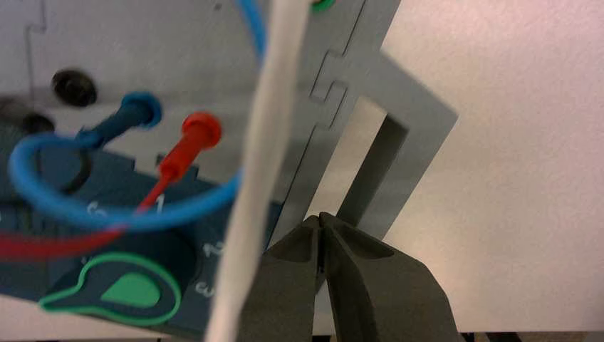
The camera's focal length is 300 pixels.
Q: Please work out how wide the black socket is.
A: 1.7 centimeters
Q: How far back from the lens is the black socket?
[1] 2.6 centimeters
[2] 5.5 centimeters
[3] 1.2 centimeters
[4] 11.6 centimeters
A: [4] 11.6 centimeters
